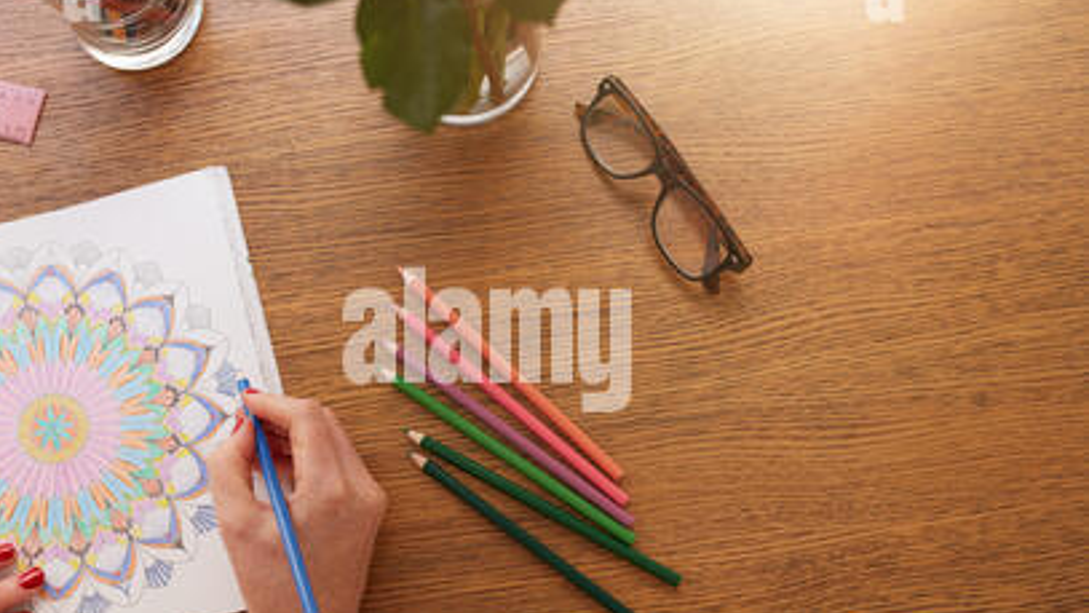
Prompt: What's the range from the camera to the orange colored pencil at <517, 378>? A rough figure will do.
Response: Approximately 68 cm

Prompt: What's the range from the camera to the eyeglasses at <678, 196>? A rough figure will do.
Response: Approximately 70 cm

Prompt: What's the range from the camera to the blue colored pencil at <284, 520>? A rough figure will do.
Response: Approximately 64 cm

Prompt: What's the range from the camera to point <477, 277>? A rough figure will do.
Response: Approximately 69 cm

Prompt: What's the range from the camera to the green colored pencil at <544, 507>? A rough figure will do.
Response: Approximately 66 cm

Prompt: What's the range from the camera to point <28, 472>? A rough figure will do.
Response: Approximately 67 cm

